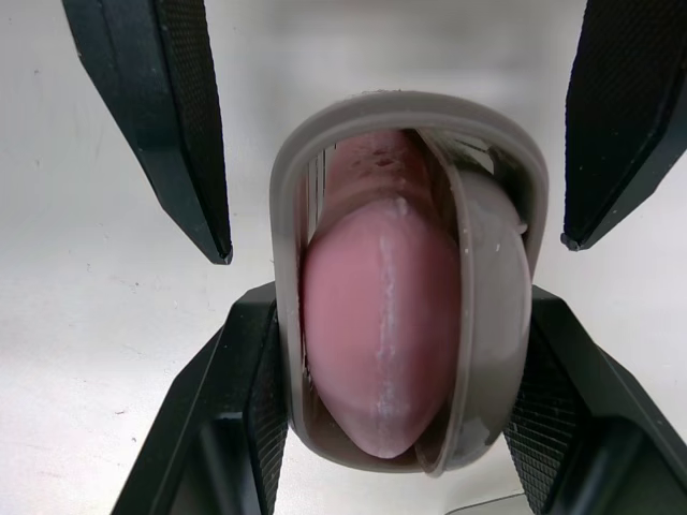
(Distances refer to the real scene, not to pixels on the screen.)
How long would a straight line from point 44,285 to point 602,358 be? Roughly 16.0 centimeters in a straight line.
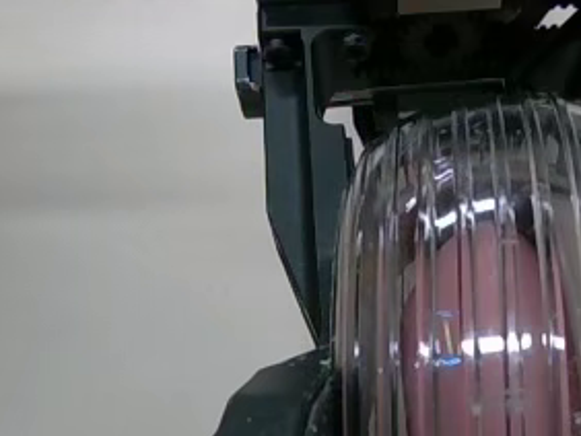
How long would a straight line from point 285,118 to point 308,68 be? Roughly 0.9 centimeters in a straight line.
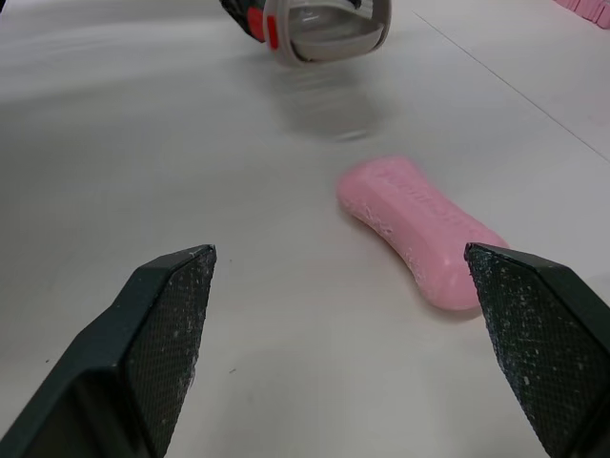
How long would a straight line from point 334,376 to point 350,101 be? Roughly 19.6 centimeters in a straight line.
